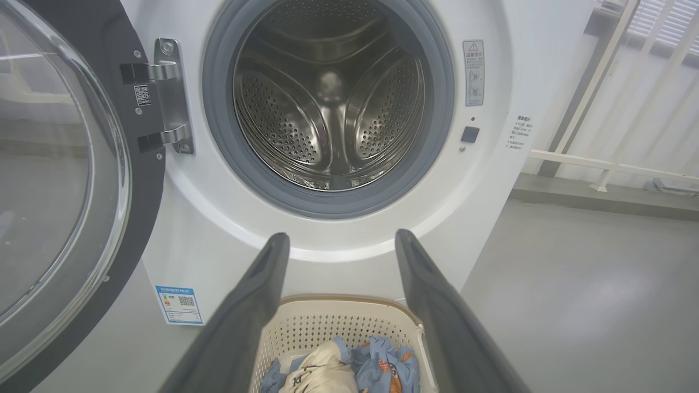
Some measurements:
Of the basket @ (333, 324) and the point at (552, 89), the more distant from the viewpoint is the basket @ (333, 324).
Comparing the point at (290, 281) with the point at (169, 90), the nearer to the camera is the point at (169, 90).
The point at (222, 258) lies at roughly 0.440 m from the camera.
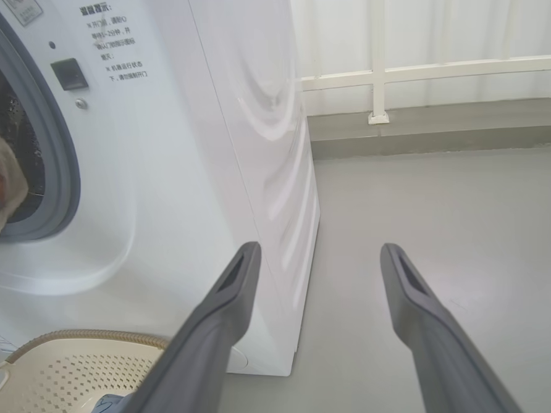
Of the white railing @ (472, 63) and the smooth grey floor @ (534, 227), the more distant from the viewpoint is the white railing.
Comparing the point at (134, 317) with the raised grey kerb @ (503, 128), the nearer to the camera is the point at (134, 317).
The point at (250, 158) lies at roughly 0.321 m from the camera.
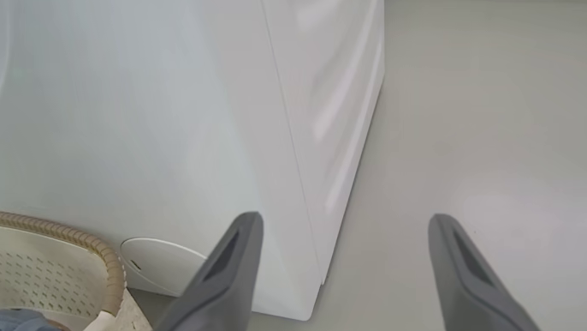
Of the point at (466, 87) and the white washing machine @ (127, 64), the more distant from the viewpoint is the point at (466, 87).
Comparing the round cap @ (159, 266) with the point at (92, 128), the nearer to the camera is the point at (92, 128).
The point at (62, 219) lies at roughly 0.357 m from the camera.
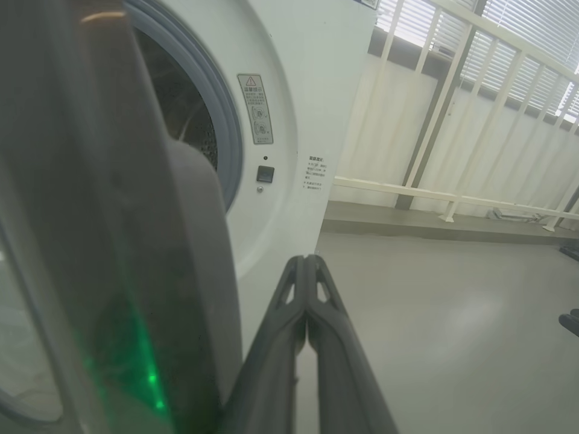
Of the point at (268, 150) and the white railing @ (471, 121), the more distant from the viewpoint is the white railing @ (471, 121).
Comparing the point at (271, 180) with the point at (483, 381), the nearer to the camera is the point at (271, 180).
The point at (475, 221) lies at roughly 1.582 m from the camera.
